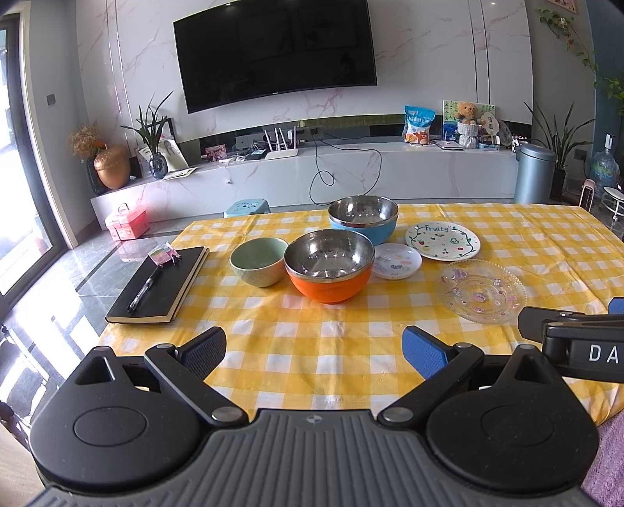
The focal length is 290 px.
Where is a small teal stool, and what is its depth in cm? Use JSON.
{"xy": [248, 206], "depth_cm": 141.0}
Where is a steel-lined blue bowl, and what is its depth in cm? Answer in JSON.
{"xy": [350, 210], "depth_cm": 52.4}
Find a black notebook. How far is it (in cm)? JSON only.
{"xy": [161, 302], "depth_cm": 41.0}
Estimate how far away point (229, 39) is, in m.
1.279
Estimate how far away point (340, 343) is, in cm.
34.1
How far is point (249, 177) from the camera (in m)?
1.616
